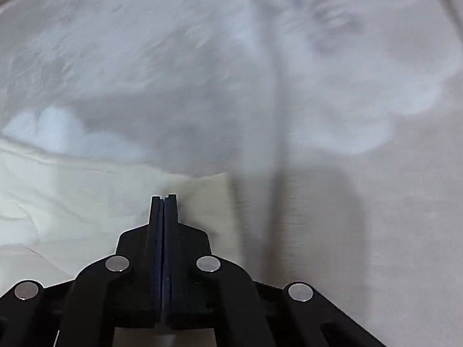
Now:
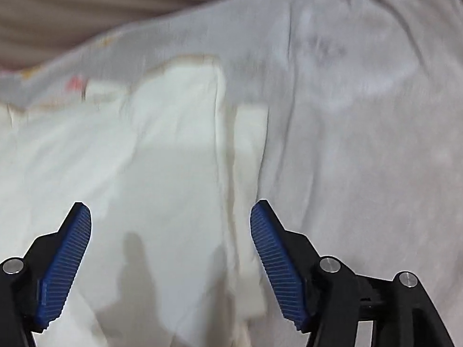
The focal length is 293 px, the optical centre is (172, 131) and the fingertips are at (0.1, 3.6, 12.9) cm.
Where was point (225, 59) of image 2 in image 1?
[138, 40]
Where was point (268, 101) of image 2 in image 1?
[231, 137]
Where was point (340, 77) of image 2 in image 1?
[361, 77]
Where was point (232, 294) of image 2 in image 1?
out of view
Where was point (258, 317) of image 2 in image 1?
out of view
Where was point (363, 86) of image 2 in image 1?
[400, 97]
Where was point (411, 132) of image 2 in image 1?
out of view
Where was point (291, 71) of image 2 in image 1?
[268, 66]
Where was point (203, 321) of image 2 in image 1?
out of view
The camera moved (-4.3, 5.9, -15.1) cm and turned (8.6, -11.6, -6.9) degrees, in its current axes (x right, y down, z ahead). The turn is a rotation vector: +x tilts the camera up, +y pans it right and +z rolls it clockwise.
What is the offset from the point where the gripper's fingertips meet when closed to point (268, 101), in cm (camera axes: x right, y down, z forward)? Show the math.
In image 1: (231, 137)
Lens distortion: small
Without the rotation = (231, 137) rotated by (-8.6, 11.6, 6.9) degrees = (294, 195)
Disparity in y = 195 - 101 = 94 px
Pixels from centre = 195 - 131 = 64 px
Depth = (focal length * move down - pixels from centre * move ahead) / disparity = (293 * 5.9 - 64 * (-15.1)) / 94 = (1728.7 - (-966.4)) / 94 = 2695.1 / 94 = 28.7 cm
Right of the camera: about 9.8 cm
Down from the camera: about -3.1 cm
From the fingertips = (right, down, depth) - fingertips = (9.8, -3.1, 28.7) - (0.1, 3.6, 12.9) = (9.7, -6.7, 15.8) cm
Would the fingertips close on that exact spot? no
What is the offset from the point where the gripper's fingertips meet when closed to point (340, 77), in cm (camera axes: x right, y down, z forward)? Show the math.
In image 1: (361, 77)
Lens distortion: noticeable, but triangulation still works here
Without the rotation = (361, 77) rotated by (-8.6, 11.6, 6.9) degrees = (460, 147)
Disparity in x = 460 - 340 = 120 px
Pixels from centre = 460 - 172 = 288 px
Depth = (focal length * move right - pixels from centre * move ahead) / disparity = (293 * (-4.3) - 288 * (-15.1)) / 120 = (-1259.9 - (-4348.8)) / 120 = 3088.9 / 120 = 25.7 cm
Right of the camera: about 16.9 cm
Down from the camera: about -5.5 cm
From the fingertips = (right, down, depth) - fingertips = (16.9, -5.5, 25.7) - (0.1, 3.6, 12.9) = (16.8, -9.1, 12.8) cm
Would the fingertips close on that exact spot? no
